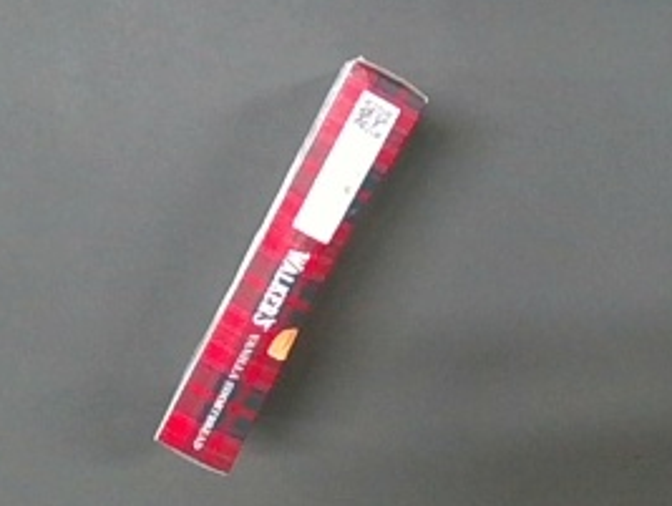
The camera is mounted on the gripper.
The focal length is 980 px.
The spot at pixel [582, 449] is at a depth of 57.5 centimeters.
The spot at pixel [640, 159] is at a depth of 55.2 centimeters.
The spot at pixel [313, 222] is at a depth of 47.1 centimeters.
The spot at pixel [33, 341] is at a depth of 55.5 centimeters.
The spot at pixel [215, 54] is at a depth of 53.8 centimeters.
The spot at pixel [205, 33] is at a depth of 53.6 centimeters.
